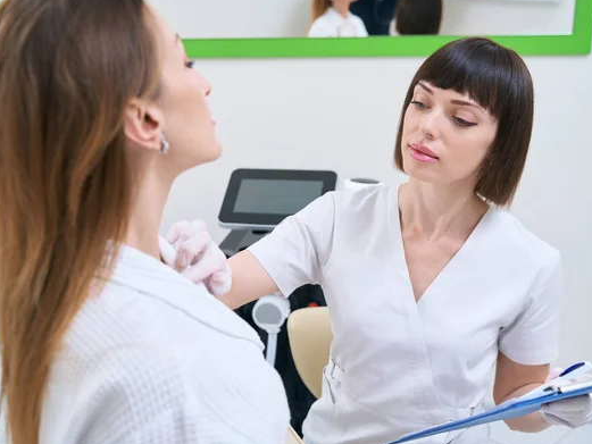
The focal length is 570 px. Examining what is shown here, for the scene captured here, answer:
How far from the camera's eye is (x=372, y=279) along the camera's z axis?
1003 millimetres

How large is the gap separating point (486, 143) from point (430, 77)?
145mm

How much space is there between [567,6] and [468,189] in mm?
860

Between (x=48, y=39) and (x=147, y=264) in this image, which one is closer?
(x=48, y=39)

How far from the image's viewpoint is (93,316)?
517 millimetres

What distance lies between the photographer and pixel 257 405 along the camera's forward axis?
0.58 meters

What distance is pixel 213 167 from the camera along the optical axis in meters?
1.85

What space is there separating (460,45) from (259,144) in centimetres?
96

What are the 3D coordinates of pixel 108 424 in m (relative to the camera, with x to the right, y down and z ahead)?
(-0.17, 0.18, 0.51)

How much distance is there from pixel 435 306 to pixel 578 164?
0.95 metres

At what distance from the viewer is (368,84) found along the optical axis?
1.69 meters

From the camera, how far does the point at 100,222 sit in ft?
1.74

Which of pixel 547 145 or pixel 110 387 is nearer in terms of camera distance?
pixel 110 387

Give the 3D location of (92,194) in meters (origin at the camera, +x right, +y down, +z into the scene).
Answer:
(-0.19, -0.03, 0.52)

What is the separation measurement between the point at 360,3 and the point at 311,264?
0.92 metres

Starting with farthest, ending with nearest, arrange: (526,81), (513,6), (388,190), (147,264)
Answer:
(513,6) → (388,190) → (526,81) → (147,264)

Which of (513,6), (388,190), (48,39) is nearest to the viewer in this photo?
(48,39)

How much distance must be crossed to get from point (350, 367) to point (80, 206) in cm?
65

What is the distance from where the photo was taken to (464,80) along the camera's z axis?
905 millimetres

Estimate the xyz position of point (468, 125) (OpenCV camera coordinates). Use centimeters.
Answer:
(28, -16, 92)

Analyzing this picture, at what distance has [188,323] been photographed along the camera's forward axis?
55 centimetres

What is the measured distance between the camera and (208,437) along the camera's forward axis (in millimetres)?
527
